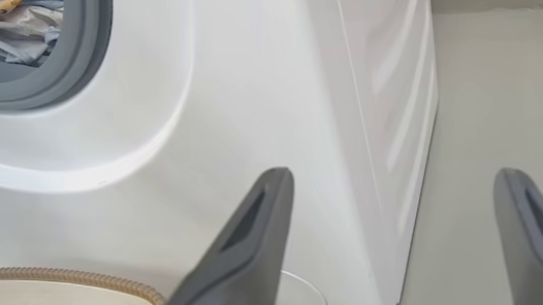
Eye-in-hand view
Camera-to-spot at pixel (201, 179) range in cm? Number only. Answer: 40.7
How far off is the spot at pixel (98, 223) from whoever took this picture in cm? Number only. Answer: 50.2
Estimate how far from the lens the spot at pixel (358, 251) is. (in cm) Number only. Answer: 40.6
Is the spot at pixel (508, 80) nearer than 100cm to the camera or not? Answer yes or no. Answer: Yes
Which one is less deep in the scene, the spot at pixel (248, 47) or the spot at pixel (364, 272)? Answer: spot at pixel (248, 47)
